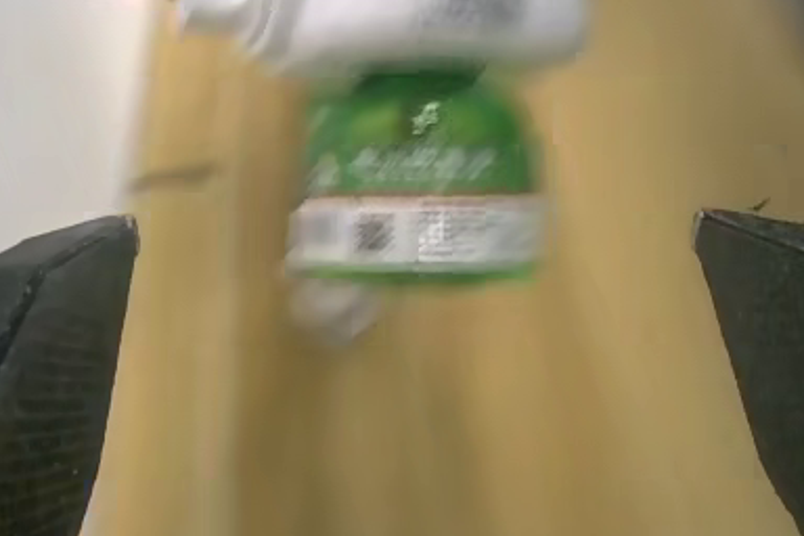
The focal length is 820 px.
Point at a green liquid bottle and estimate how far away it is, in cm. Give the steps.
Pixel: (419, 155)
Endpoints: (415, 72), (415, 283)
Apparent size = 283 − 72 = 211 px
Real size ≈ 3.5 cm
Depth = focal length × real size ÷ apparent size = 820 × 3.5 ÷ 211 = 13.6 cm
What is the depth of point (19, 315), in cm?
6.9
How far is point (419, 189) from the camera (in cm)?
12.5
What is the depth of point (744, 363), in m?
0.091
